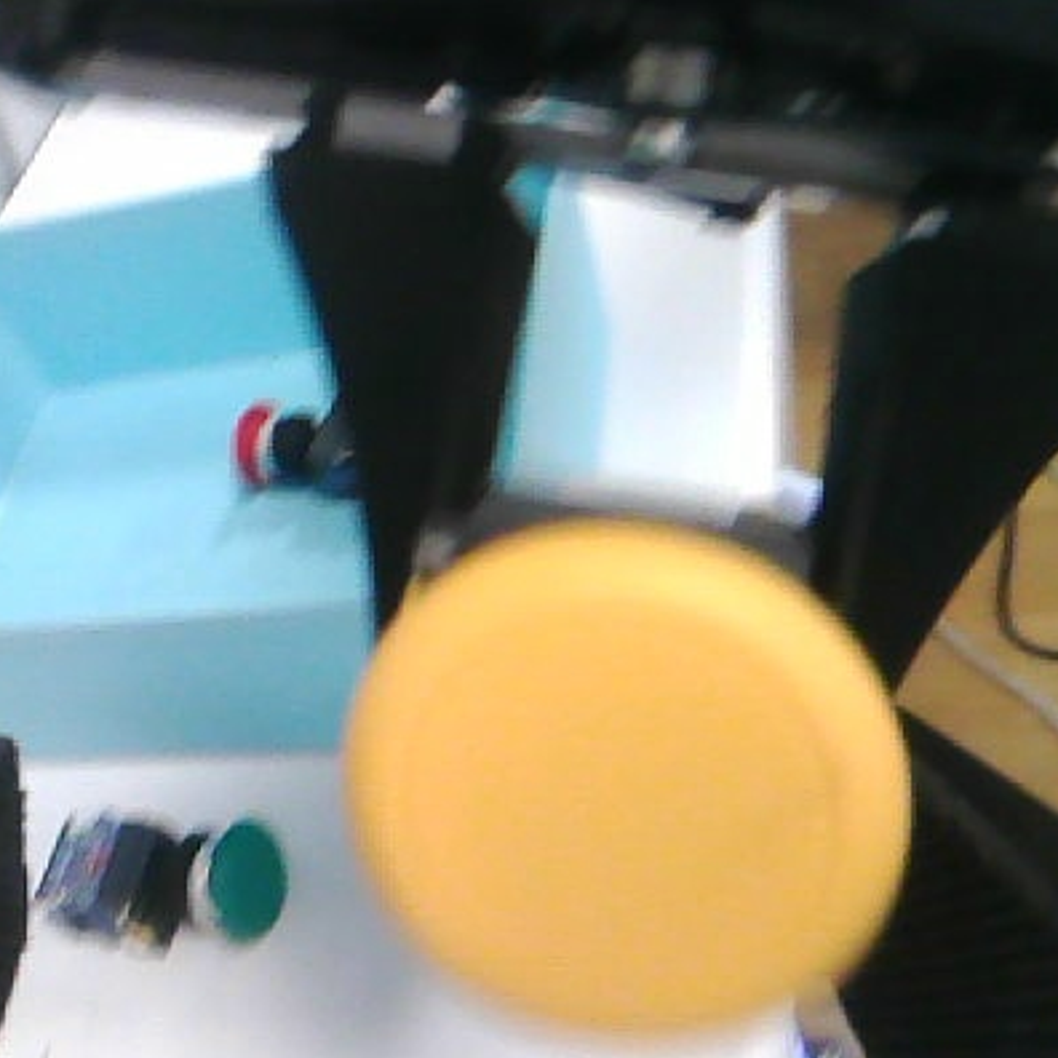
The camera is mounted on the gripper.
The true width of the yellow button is 3.5 centimeters.
